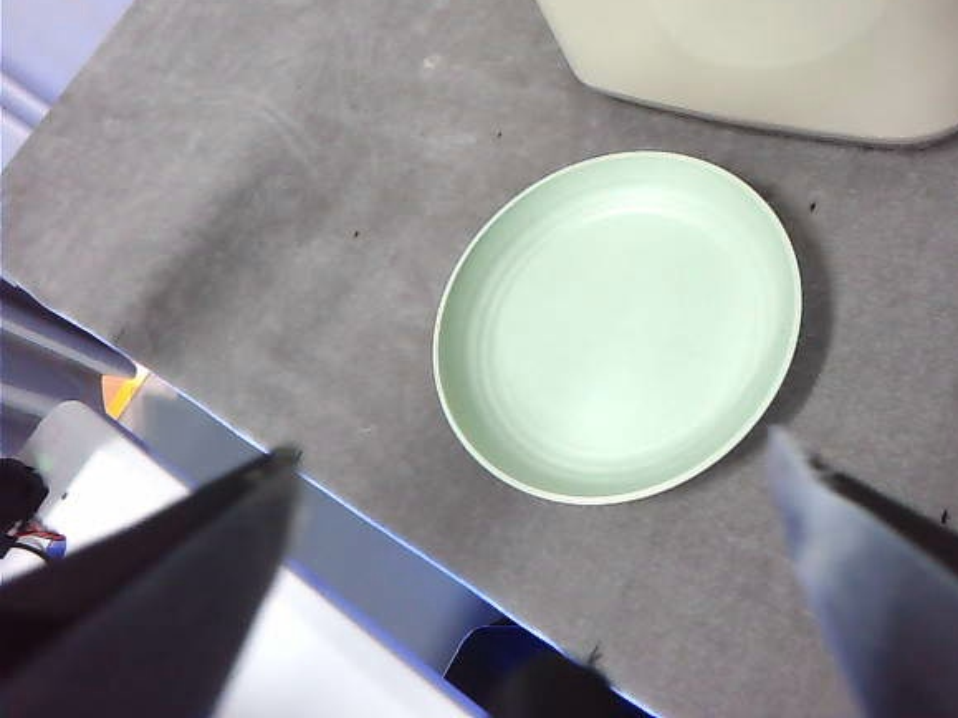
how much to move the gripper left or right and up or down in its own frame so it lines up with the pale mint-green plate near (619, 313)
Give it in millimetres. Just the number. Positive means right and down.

[43, 72]

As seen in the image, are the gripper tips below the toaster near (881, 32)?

yep

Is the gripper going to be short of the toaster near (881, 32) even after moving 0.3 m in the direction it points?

nope

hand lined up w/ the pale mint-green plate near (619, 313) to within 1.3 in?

nope

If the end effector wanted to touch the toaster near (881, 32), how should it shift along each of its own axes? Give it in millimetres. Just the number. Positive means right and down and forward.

[141, -71, 217]

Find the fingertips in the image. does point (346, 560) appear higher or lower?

lower

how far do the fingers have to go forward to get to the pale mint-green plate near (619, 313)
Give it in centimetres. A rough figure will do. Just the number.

26

